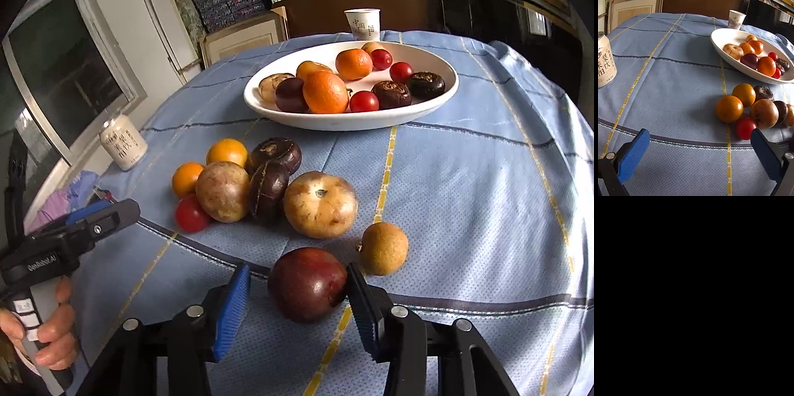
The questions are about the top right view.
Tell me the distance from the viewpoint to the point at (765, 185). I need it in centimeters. I'd estimate 11.1 centimeters.
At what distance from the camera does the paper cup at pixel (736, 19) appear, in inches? 15.8 inches from the camera.
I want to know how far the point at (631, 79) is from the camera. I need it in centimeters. Maybe 20.0 centimeters.
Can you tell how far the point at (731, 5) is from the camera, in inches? About 37.8 inches.
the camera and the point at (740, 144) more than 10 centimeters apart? Yes.
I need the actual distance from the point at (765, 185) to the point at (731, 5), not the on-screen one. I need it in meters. Best guess: 1.378 meters.
